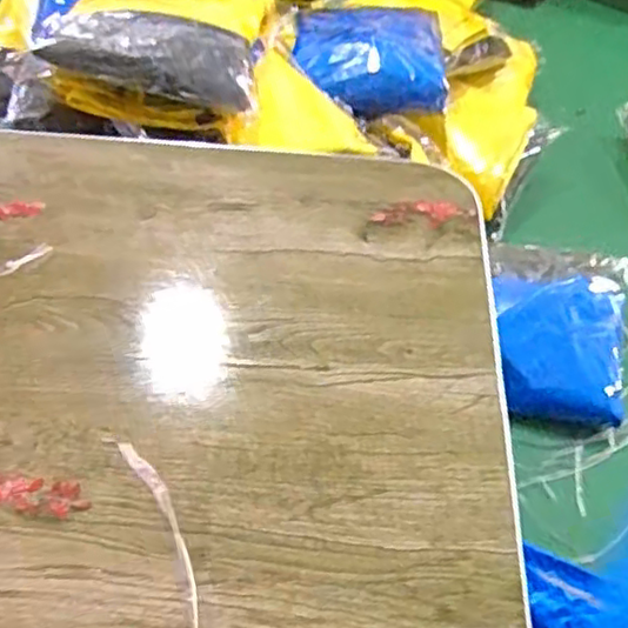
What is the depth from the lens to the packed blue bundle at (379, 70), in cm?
119.5
